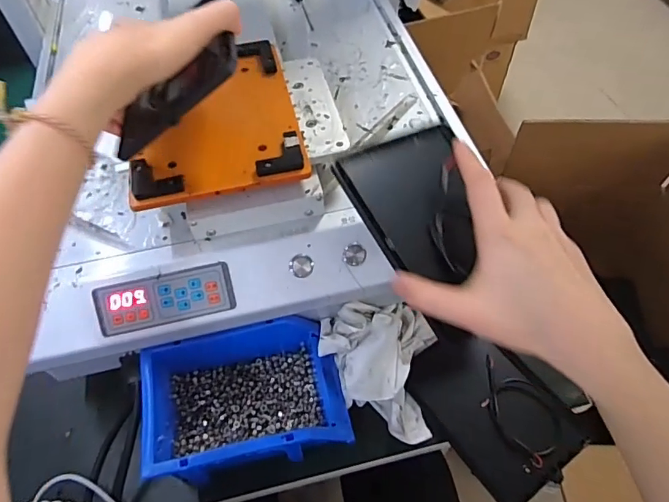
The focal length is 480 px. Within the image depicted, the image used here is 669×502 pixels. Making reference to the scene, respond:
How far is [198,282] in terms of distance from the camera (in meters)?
0.424

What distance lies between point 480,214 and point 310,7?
0.475 m

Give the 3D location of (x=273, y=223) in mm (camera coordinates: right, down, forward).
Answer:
(-56, -25, 440)

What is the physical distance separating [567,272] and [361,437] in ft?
0.947

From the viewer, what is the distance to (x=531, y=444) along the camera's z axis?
0.461m

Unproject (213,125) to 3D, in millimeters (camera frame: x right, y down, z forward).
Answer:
(-113, -117, 450)

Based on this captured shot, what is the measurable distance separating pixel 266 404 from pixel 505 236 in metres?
0.305

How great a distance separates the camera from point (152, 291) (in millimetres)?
418

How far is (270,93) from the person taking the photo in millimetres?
474

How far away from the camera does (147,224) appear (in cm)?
44.4

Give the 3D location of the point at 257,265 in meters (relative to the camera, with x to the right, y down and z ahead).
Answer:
(-0.069, 0.013, 0.433)

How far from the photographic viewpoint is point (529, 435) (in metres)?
0.465

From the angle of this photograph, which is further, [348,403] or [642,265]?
[642,265]

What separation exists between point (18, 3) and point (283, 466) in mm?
649

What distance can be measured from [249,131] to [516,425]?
1.251 ft

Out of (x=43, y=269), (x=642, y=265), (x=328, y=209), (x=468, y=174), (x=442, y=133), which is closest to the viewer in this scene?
(x=43, y=269)

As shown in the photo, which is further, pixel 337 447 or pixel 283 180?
pixel 337 447

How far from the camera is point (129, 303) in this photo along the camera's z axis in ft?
1.374

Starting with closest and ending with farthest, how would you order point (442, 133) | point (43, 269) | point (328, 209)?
point (43, 269)
point (442, 133)
point (328, 209)

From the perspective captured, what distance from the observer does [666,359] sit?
90.2cm

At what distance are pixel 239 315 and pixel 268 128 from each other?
0.174 meters

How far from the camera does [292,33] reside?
0.626 metres
